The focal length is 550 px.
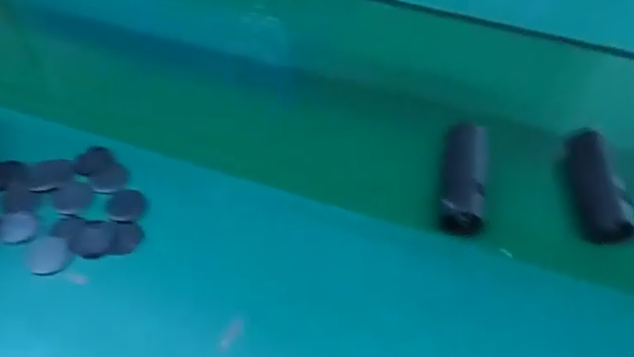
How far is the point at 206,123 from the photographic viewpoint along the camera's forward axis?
0.748m

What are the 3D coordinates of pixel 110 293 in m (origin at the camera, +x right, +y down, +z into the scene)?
(-0.248, 0.139, 0.665)

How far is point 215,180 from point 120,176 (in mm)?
139

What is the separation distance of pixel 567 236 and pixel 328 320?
33.2 cm

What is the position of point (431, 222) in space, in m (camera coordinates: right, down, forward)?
(0.146, 0.056, 0.705)

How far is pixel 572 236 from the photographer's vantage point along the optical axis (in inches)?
28.60

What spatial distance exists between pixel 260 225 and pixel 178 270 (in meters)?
0.118

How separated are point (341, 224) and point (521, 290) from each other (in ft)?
0.806

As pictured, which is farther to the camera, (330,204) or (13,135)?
(13,135)

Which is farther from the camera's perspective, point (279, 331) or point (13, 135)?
point (13, 135)

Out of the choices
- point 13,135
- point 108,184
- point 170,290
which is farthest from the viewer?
point 13,135

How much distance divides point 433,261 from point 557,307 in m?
0.180

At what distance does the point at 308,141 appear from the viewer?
745mm

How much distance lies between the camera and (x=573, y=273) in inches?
28.08

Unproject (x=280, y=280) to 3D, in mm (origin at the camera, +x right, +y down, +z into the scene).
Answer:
(-47, 129, 703)

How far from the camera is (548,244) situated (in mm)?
715

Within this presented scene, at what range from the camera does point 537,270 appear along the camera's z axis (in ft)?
2.334

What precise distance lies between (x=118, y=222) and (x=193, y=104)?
0.183 meters

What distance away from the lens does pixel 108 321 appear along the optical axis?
64.6 centimetres

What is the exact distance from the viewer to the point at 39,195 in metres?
0.741

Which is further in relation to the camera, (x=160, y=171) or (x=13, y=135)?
(x=13, y=135)

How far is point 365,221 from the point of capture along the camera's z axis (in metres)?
0.711

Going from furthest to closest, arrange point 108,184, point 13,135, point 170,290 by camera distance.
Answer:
point 13,135, point 108,184, point 170,290
